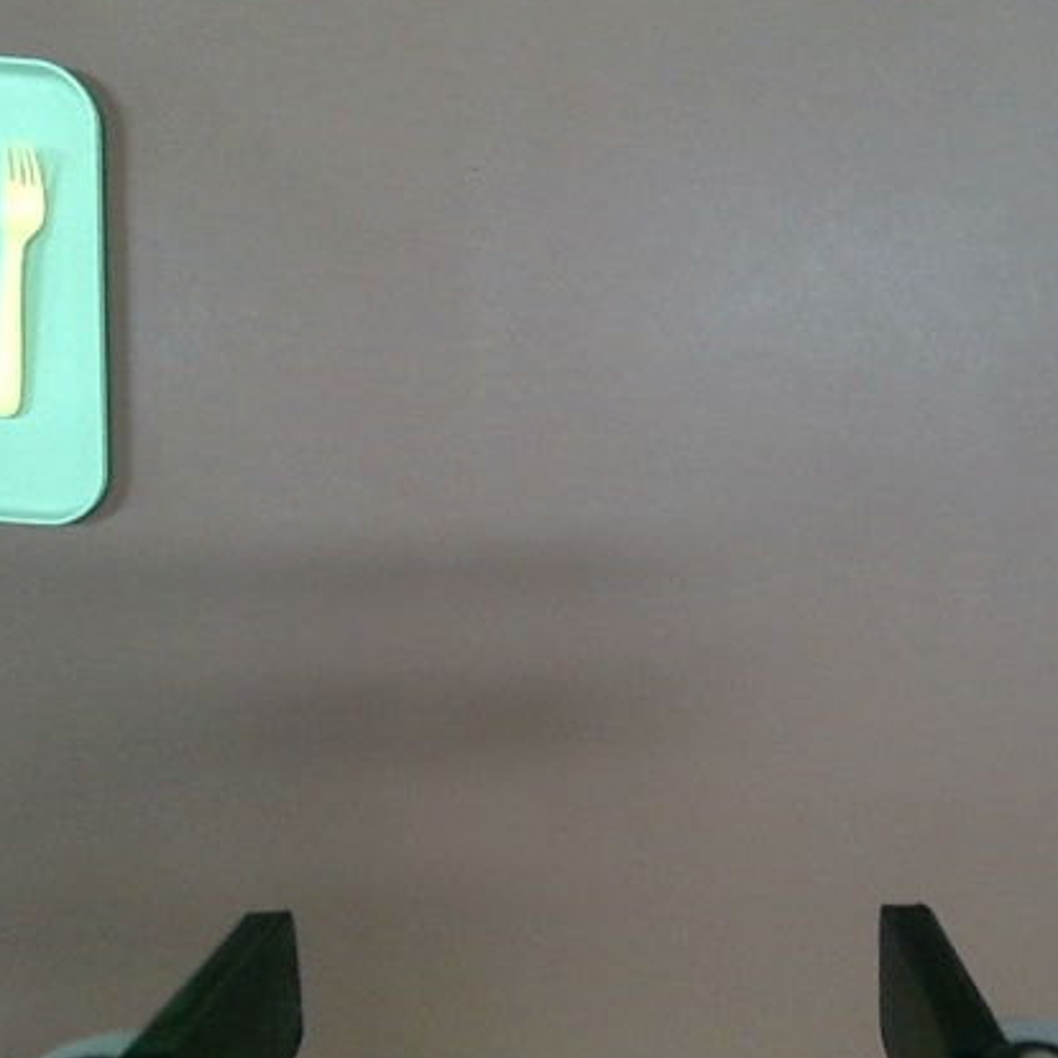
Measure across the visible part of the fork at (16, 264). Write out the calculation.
Real span ~ 15.7 cm
Opposite edges: (4, 418), (26, 148)
Span in the image = sqrt((26 - 4)**2 + (418 - 148)**2) = 271 px
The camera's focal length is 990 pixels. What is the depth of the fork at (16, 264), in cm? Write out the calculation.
Depth = focal length * real span / span in the image = 990 * 15.7 / 271 = 57.4 cm
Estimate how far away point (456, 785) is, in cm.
62.8
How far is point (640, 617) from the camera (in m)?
0.605
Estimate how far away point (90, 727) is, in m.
0.630
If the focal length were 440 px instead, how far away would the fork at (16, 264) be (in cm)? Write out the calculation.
Depth = focal length * real span / span in the image = 440 * 15.7 / 271 = 25.5 cm
